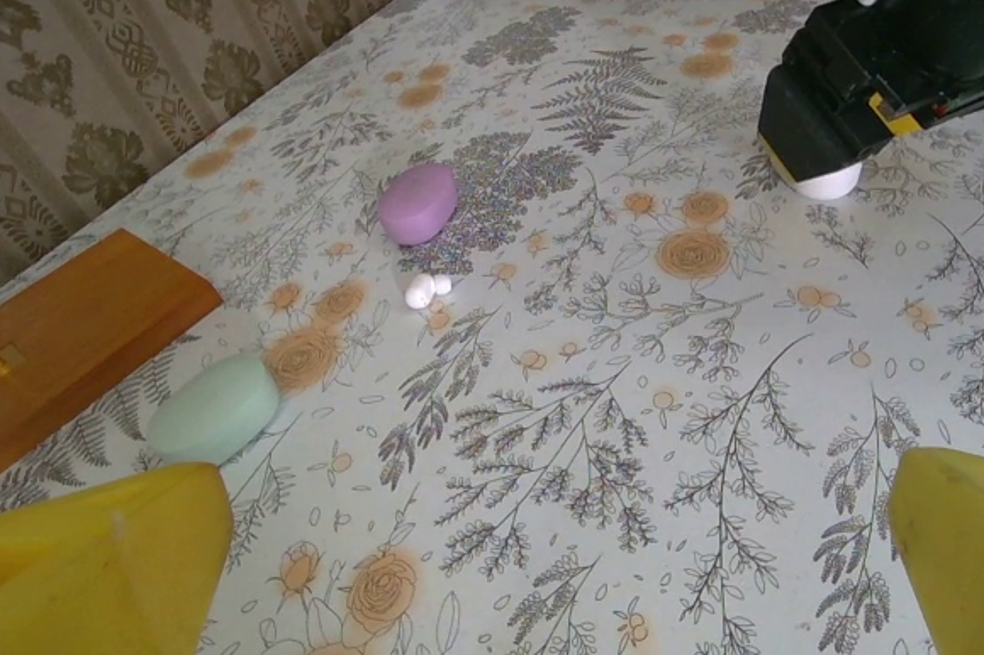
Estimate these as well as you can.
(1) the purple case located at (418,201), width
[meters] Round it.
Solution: My estimate is 0.05 m.
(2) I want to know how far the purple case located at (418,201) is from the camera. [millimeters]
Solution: Estimated at 404 mm.
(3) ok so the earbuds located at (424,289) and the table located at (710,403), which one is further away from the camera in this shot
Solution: That's the earbuds.
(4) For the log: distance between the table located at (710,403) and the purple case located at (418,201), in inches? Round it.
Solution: ~8 in
